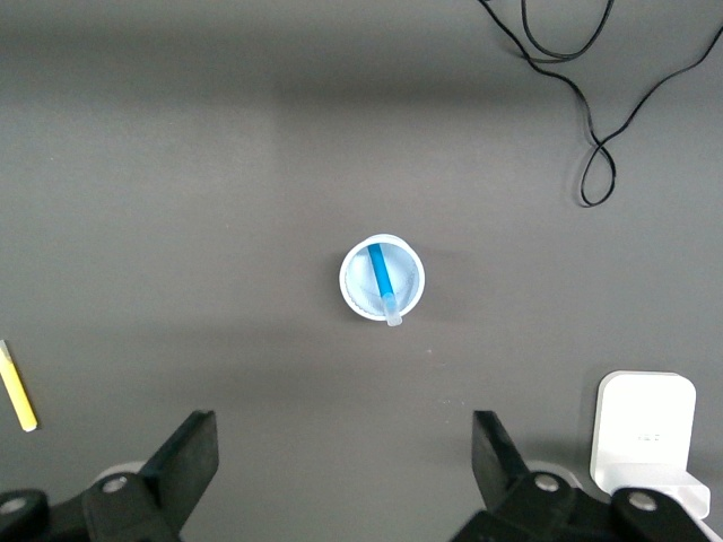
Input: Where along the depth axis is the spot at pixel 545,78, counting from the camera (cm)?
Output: Approximately 52.5 cm
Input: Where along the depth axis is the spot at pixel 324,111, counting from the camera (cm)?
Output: Approximately 53.8 cm
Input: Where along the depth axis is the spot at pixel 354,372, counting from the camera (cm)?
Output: Approximately 58.6 cm
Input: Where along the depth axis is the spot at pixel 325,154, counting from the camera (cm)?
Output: Approximately 54.5 cm
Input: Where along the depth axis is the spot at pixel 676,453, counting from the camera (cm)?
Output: Approximately 56.9 cm
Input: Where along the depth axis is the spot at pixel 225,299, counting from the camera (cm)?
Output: Approximately 57.7 cm
